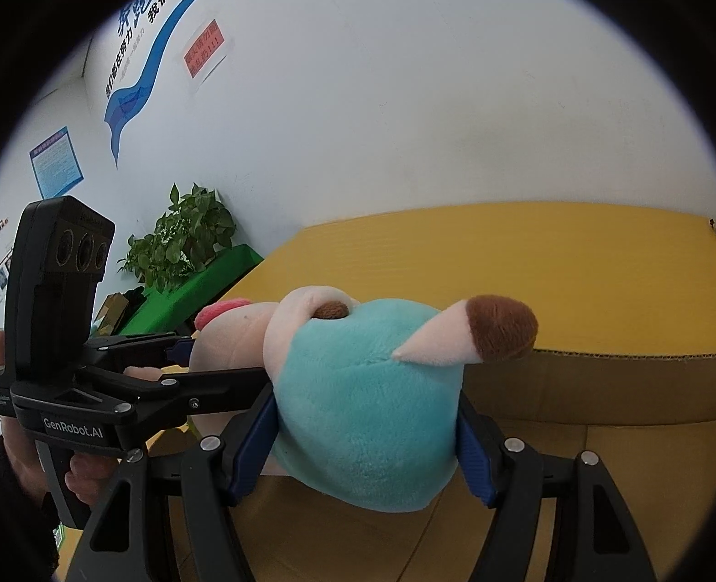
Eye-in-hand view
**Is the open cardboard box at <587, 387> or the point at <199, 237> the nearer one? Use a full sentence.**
Of the open cardboard box at <587, 387> and the point at <199, 237>, nearest the camera position is the open cardboard box at <587, 387>.

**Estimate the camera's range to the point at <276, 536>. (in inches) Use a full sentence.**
Looking through the camera, the point at <276, 536> is about 5.7 in away.

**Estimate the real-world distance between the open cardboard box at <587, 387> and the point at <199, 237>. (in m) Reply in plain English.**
Straight-line distance, the open cardboard box at <587, 387> to the point at <199, 237>: 1.087 m.

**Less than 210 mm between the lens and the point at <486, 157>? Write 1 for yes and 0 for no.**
0

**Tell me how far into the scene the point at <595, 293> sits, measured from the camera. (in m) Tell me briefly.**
The depth of the point at <595, 293> is 0.228 m.

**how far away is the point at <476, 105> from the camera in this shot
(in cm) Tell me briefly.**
The depth of the point at <476, 105> is 42.0 cm.

